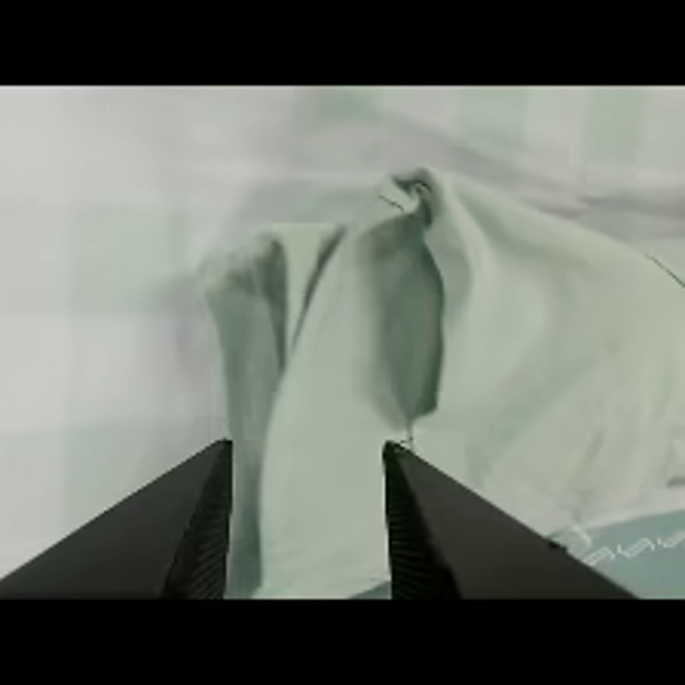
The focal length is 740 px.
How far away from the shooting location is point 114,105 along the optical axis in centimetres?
25.2

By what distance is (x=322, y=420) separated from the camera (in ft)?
1.019

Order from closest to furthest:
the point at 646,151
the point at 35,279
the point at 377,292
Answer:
the point at 35,279
the point at 377,292
the point at 646,151

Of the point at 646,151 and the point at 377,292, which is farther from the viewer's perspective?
the point at 646,151

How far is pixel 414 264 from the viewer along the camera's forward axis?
291 mm

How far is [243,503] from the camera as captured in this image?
0.299 meters

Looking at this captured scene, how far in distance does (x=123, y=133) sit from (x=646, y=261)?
0.236 meters

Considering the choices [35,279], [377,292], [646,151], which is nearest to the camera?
[35,279]

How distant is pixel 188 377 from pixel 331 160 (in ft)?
0.339

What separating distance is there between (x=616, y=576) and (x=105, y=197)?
35.2cm

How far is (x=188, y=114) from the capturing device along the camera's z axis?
0.867 feet

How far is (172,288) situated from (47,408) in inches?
2.41

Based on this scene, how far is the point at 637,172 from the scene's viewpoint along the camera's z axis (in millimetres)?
376

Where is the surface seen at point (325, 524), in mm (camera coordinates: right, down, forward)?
(3, 74, 320)

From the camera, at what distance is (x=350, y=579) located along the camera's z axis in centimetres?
33.3

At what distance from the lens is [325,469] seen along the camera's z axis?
12.41 inches

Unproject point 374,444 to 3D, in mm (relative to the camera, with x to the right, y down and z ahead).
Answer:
(25, 40, 325)

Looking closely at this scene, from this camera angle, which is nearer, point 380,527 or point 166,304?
point 166,304

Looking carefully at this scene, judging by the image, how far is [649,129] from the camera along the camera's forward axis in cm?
37.5

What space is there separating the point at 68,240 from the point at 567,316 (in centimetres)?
22.5

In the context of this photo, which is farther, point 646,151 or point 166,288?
point 646,151

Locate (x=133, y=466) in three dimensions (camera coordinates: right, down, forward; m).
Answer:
(-0.069, 0.042, 0.275)

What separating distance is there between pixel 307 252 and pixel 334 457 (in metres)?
0.101
